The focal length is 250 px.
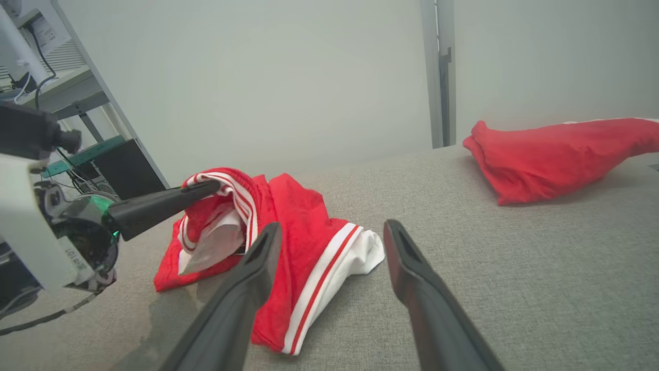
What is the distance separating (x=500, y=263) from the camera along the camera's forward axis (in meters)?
0.214

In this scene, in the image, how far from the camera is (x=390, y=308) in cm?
20.6

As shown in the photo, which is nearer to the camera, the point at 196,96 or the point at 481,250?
the point at 481,250

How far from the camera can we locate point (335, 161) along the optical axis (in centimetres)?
80.6

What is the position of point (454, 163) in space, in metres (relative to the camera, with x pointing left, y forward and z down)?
(-0.190, 0.384, -0.066)

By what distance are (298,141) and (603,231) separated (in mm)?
704

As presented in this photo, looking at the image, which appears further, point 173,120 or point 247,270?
point 173,120

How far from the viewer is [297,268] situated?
0.652ft

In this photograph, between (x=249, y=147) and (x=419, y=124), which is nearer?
(x=419, y=124)

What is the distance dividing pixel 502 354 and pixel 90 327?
1.357 feet

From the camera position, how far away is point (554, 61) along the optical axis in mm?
590

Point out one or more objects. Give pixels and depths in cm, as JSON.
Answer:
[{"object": "garment", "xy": [304, 226], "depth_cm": 22.0}]

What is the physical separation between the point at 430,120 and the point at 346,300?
64.0 centimetres

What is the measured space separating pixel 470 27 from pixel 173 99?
833 mm

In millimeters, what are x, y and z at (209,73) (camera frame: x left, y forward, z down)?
(339, 712, -376)

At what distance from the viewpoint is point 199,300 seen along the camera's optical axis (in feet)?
0.887

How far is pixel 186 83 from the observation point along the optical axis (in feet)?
2.415

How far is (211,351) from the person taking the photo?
5.6cm
